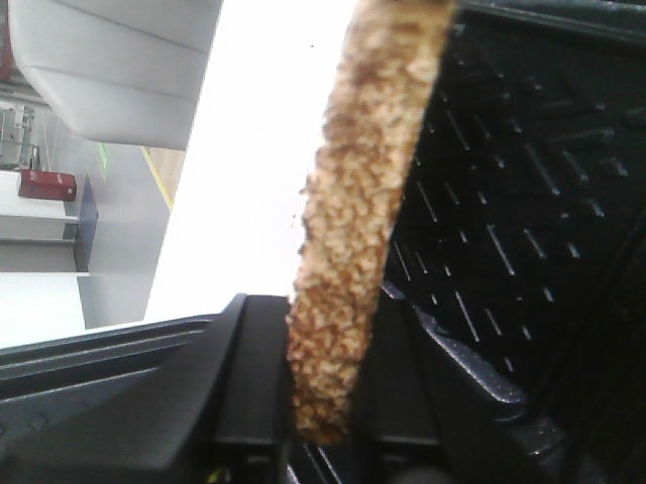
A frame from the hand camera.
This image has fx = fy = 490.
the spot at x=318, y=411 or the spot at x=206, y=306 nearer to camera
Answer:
The spot at x=318, y=411
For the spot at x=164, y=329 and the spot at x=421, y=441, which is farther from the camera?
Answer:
The spot at x=164, y=329
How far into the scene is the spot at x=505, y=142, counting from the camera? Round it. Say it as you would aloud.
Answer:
Fifteen centimetres
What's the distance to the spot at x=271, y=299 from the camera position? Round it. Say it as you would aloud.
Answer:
Eleven centimetres
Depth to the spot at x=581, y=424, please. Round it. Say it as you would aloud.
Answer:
Thirteen centimetres
